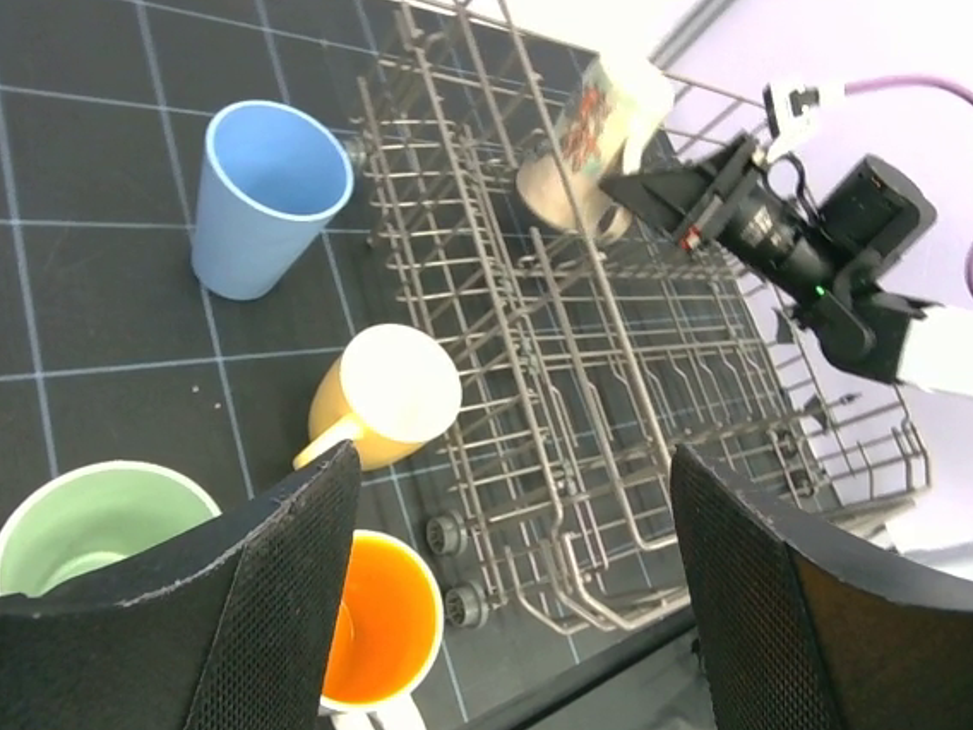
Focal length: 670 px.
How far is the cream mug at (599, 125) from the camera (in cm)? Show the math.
Physical size ≈ 15.0 cm
Opposite edges: (563, 230), (624, 55)
Size in the image = √((624 - 563)² + (230 - 55)²) = 185 px
Depth = focal length × physical size / size in the image = 670 × 15.0 / 185 = 54.3 cm
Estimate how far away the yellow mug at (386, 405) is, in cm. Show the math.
Physical size ≈ 9.9 cm
Opposite edges: (365, 469), (412, 328)
Size in the image = √((412 - 365)² + (469 - 328)²) = 149 px
Depth = focal length × physical size / size in the image = 670 × 9.9 / 149 = 44.5 cm
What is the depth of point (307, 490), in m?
0.112
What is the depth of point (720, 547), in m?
0.111
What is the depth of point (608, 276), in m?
0.736
